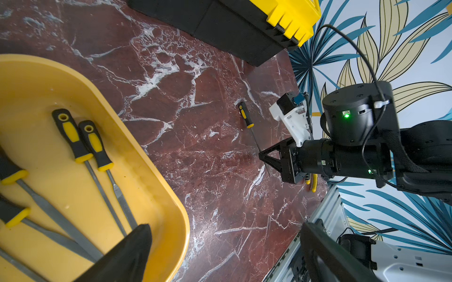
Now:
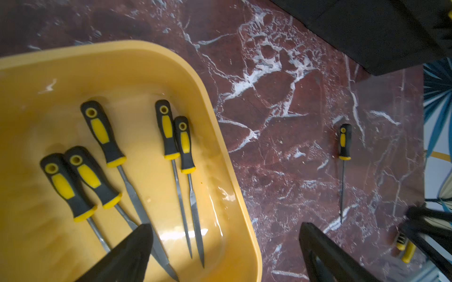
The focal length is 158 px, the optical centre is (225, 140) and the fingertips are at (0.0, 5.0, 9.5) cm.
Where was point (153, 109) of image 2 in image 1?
[50, 118]
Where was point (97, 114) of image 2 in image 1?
out of view
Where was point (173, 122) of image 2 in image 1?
[77, 127]
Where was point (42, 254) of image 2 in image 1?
out of view
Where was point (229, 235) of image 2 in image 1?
[164, 214]
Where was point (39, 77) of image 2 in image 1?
out of view
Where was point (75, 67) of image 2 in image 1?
out of view
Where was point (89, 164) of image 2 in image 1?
out of view
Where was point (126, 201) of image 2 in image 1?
[37, 214]
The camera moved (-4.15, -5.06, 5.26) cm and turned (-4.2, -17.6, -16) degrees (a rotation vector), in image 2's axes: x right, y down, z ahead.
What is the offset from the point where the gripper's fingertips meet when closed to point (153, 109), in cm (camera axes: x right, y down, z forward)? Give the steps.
Same point in image 1: (50, 118)
Lens distortion: small
With the camera's turn undone = (50, 118) rotated by (4.2, 17.6, 16) degrees = (141, 80)
Parallax in y = 80 - 109 = -29 px
Pixels from centre = 80 - 140 = -60 px
Depth = (focal length × move down - pixels from centre × move ahead) / parallax = (158 × (-5.06) - (-60) × 5.26) / (-29) = (-799.48 - (-315.6)) / (-29) = -483.88 / (-29) = 16.7 cm
Right of the camera ≈ -7.6 cm
Down from the camera ≈ -3.1 cm
From the fingertips = (right, down, depth) - fingertips = (-7.6, -3.1, 16.7) - (0.0, 5.0, 9.5) = (-7.6, -8.1, 7.2) cm
Would the fingertips close on that exact spot? no
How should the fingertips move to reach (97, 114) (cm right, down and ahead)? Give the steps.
Same point in image 1: out of view, so can't triangulate
Depth ≈ 14.6 cm
Right of the camera = (x - centre x) × depth / focal length = (97 - 225) × 14.6 / 158 = -11.8 cm
Down from the camera = (y - centre y) × depth / focal length = (114 - 140) × 14.6 / 158 = -2.4 cm
From the fingertips = (right, down, depth) - fingertips = (-11.8, -2.4, 14.6) - (0.0, 5.0, 9.5) = (-11.8, -7.4, 5.1) cm
Would the fingertips close on that exact spot? no
